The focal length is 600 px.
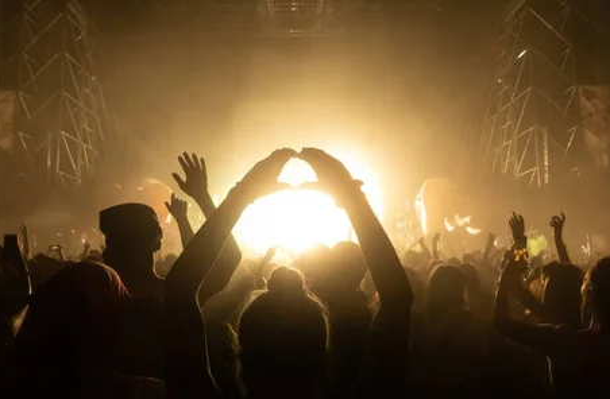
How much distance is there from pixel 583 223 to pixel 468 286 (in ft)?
44.0

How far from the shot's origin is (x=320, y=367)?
1.75 meters

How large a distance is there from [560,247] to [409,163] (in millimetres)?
17758

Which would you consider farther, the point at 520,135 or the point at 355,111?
the point at 355,111

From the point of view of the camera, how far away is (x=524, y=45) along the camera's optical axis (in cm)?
1779

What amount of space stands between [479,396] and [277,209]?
14.4m

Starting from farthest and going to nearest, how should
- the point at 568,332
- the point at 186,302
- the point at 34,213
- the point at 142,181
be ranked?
1. the point at 142,181
2. the point at 34,213
3. the point at 568,332
4. the point at 186,302

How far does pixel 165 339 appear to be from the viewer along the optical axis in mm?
1819

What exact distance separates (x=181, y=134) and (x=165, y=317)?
20800mm

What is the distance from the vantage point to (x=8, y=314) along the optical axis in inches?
115

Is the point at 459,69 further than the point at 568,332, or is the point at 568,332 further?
the point at 459,69

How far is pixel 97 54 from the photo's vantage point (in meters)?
19.5

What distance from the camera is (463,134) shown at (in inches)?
841

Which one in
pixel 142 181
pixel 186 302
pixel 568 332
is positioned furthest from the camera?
pixel 142 181

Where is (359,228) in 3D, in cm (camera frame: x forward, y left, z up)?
(195, -18, -9)

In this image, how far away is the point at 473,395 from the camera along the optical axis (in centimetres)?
301

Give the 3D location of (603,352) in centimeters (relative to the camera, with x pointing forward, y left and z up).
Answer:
(246, -119, -61)

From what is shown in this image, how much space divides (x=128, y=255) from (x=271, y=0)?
717 inches

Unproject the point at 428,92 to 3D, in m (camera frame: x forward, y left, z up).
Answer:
(21.65, -4.41, 3.84)

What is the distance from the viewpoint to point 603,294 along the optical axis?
8.15ft

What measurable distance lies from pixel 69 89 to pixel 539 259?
1903 cm

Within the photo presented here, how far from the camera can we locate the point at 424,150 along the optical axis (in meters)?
21.9

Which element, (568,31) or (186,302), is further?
(568,31)
